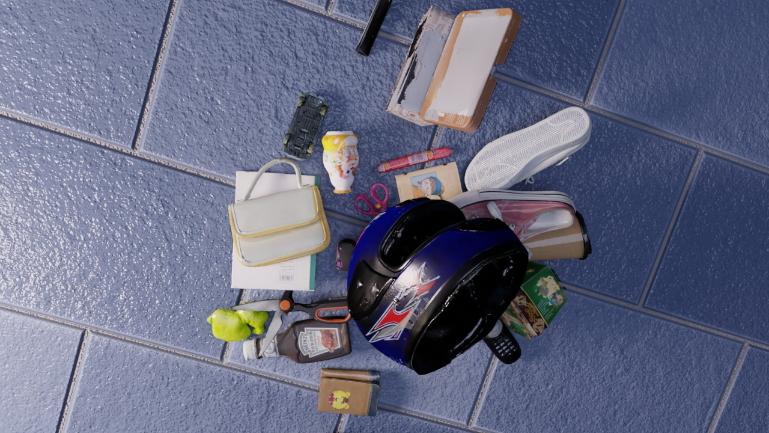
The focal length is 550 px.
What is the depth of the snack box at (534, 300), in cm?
102.4
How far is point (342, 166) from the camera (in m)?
0.94
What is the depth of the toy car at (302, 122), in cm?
97.0
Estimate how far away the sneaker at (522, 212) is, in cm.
96.3
